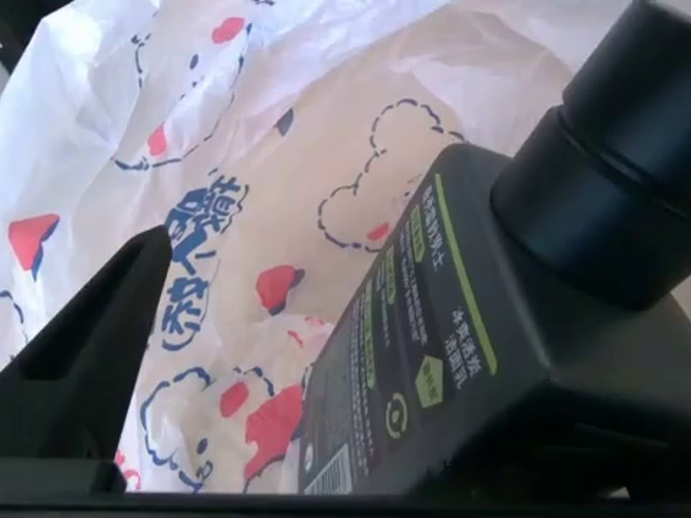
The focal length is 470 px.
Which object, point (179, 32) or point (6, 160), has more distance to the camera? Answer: point (179, 32)
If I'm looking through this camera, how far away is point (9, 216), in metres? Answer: approximately 0.151 metres
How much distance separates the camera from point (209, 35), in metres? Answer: approximately 0.174 metres
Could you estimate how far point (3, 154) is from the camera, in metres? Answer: approximately 0.146 metres
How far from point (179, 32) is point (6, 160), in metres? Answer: approximately 0.076 metres
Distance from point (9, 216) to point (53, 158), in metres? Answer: approximately 0.025 metres
